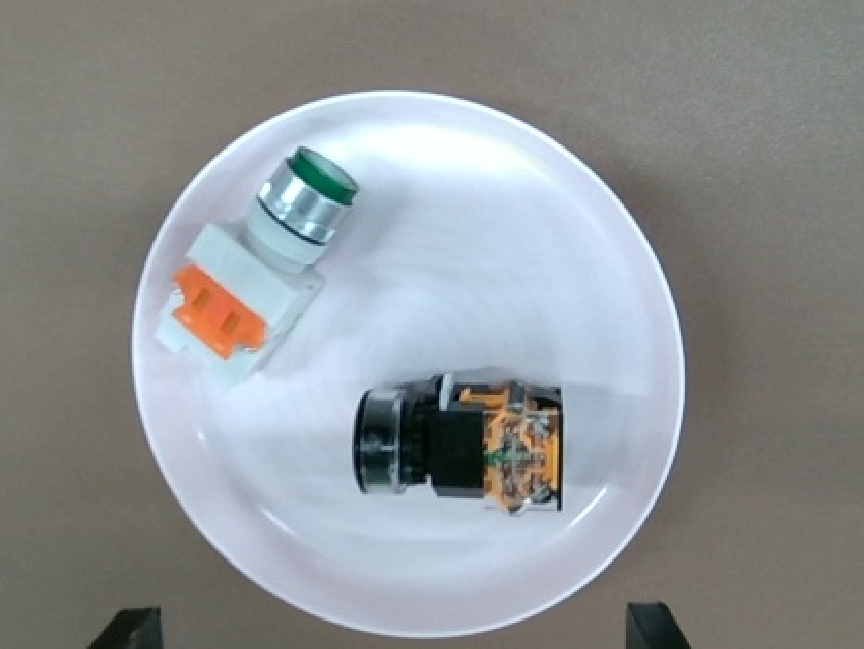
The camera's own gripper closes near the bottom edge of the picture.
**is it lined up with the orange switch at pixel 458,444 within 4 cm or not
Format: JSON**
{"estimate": true}

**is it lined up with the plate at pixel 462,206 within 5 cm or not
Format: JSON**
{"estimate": false}

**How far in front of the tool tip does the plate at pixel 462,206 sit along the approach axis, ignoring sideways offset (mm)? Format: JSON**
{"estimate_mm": 104}

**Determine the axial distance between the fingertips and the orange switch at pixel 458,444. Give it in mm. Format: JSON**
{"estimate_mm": 85}

